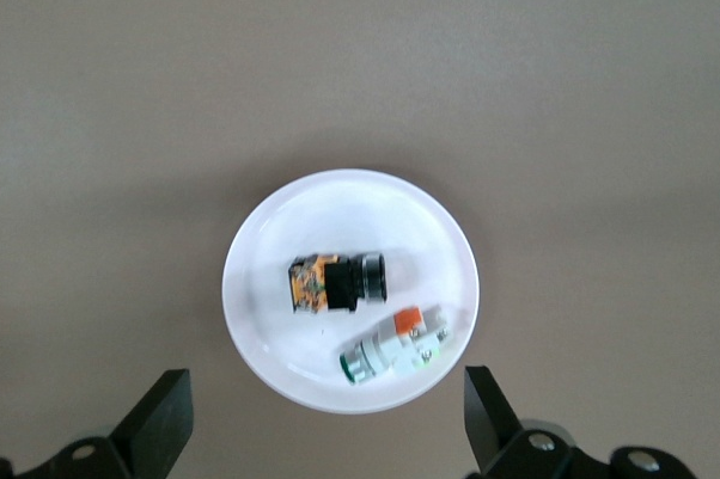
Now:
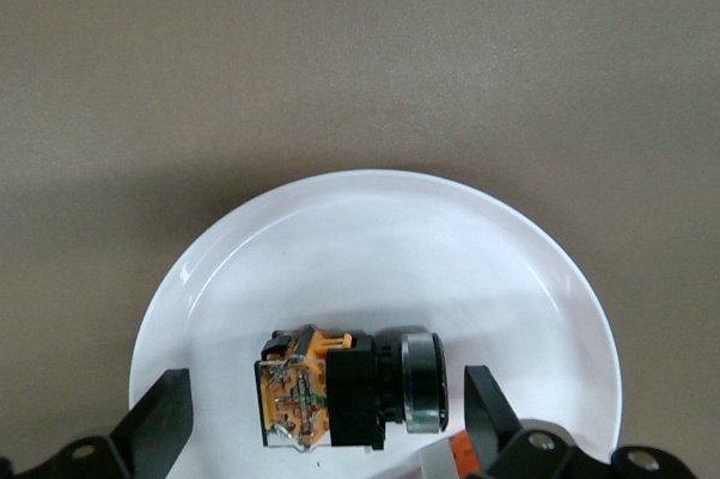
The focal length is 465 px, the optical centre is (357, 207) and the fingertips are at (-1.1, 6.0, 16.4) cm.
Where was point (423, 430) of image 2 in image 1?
[374, 301]
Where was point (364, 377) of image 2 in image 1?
[344, 275]
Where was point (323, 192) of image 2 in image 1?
[318, 183]
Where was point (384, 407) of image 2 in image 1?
[354, 289]
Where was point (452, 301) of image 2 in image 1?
[391, 237]
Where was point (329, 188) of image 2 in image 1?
[321, 180]
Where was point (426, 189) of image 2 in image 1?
[375, 179]
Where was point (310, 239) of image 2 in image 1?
[313, 207]
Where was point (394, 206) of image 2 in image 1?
[359, 188]
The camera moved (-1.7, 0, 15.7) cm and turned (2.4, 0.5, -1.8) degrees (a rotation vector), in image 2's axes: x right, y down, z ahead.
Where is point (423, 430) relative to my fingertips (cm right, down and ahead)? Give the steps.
Same point in image 1: (374, 301)
Lens distortion: small
Corrected for the turn = (374, 301) rotated by (-2.4, -0.5, 1.8) degrees = (367, 322)
Disparity in y = 322 − 430 = -108 px
Pixels from centre = 322 − 207 = 115 px
Depth = (focal length × move down − pixels from centre × move ahead) / disparity = (465 × 0 − 115 × 15.7) / (-108) = (0 − 1805.5) / (-108) = -1805.5 / (-108) = 16.7 cm
Right of the camera = (x − centre x) × depth / focal length = (423 − 357) × 16.7 / 465 = 2.4 cm
Down from the camera = (y − centre y) × depth / focal length = (430 − 207) × 16.7 / 465 = 8.0 cm
From the fingertips = (right, down, depth) − fingertips = (2.4, 8.0, 16.7) − (-1.1, 6.0, 16.4) = (3.5, 2.0, 0.3) cm
Would the fingertips close on that exact spot? no
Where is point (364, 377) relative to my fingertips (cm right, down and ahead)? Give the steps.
Same point in image 1: (344, 275)
Lens distortion: small
Corrected for the turn = (344, 275) rotated by (-2.4, -0.5, 1.8) degrees = (337, 295)
Disparity in y = 295 − 377 = -82 px
Pixels from centre = 295 − 207 = 88 px
Depth = (focal length × move down − pixels from centre × move ahead) / disparity = (465 × 0 − 88 × 15.7) / (-82) = (0 − 1381.6) / (-82) = -1381.6 / (-82) = 16.8 cm
Right of the camera = (x − centre x) × depth / focal length = (364 − 357) × 16.8 / 465 = 0.3 cm
Down from the camera = (y − centre y) × depth / focal length = (377 − 207) × 16.8 / 465 = 6.1 cm
From the fingertips = (right, down, depth) − fingertips = (0.3, 6.1, 16.8) − (-1.1, 6.0, 16.4) = (1.4, 0.1, 0.4) cm
Would the fingertips close on that exact spot? yes
